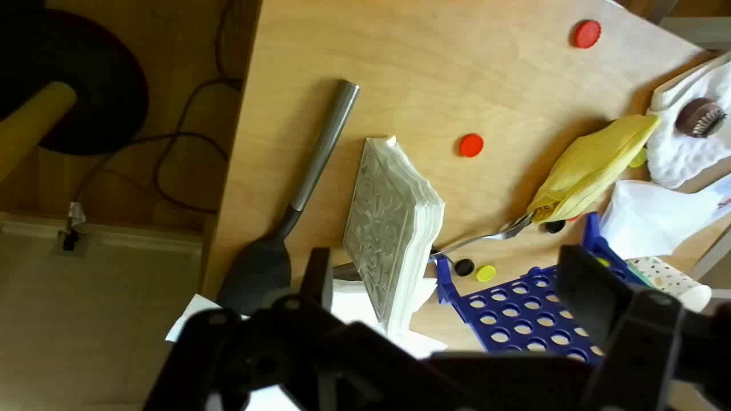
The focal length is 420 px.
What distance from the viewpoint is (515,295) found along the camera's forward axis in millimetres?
637

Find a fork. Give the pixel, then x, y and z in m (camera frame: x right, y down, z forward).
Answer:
(514,226), at (0.220, 0.029, 0.633)

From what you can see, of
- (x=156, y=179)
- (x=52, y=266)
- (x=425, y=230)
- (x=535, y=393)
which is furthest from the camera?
(x=156, y=179)

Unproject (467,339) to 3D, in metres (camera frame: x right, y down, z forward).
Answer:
(0.180, 0.243, 0.767)

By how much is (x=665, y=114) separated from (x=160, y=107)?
116.1cm

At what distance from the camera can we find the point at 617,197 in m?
0.658

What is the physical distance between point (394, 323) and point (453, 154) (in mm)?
233

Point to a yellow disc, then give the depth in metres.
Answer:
(486,272), 0.676 metres

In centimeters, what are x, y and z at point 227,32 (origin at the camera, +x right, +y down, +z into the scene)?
(-37.8, -46.6, 111.7)

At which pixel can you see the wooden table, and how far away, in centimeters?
(422, 62), 47.1 centimeters

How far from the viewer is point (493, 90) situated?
0.508 meters

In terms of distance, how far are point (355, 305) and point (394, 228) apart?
0.189 metres

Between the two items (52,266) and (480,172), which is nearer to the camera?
(480,172)

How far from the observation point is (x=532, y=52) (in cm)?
49.4

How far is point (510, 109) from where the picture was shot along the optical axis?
529 millimetres

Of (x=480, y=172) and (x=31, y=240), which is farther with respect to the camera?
(x=31, y=240)

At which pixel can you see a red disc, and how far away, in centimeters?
(472, 145), 54.3 centimeters

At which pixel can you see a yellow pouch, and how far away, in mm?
(594, 166), 568 mm

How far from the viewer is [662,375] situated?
81mm

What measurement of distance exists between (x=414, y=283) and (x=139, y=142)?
1.081m

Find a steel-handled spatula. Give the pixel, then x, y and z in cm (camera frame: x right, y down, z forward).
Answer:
(304, 188), at (-7.6, -2.3, 49.6)

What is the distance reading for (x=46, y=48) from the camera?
97.7cm

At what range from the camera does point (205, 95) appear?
118.0 cm
